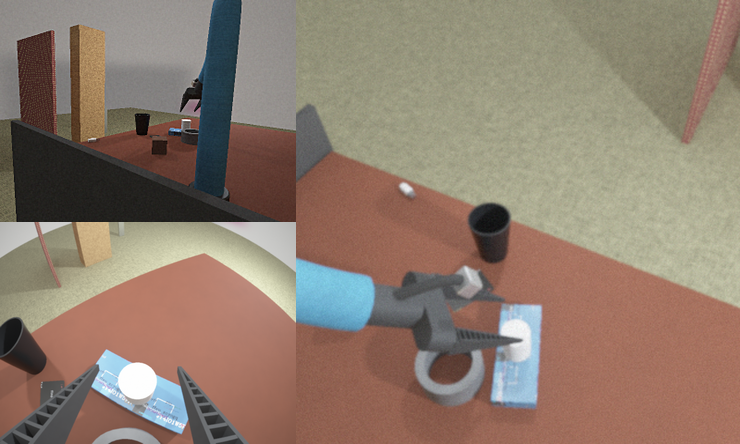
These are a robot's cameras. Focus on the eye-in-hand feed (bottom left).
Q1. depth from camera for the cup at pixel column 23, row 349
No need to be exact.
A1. Roughly 179 millimeters from the viewpoint.

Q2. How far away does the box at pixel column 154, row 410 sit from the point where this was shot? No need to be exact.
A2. About 199 millimeters from the camera.

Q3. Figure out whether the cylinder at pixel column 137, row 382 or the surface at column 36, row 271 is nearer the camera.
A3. the cylinder at pixel column 137, row 382

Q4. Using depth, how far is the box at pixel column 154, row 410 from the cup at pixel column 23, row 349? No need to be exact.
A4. My estimate is 222 millimeters.

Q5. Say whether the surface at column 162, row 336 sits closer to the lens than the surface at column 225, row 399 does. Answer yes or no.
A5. no

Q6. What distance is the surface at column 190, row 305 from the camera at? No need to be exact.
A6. The camera is 352 millimeters from the surface at column 190, row 305.

